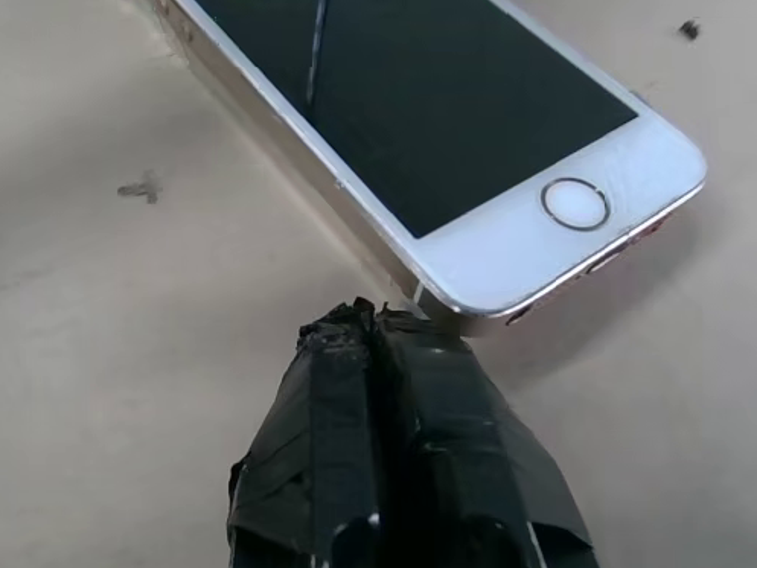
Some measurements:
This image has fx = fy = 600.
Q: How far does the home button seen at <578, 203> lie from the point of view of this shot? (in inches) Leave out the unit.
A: 4.1
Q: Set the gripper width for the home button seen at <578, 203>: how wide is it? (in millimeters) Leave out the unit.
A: 12
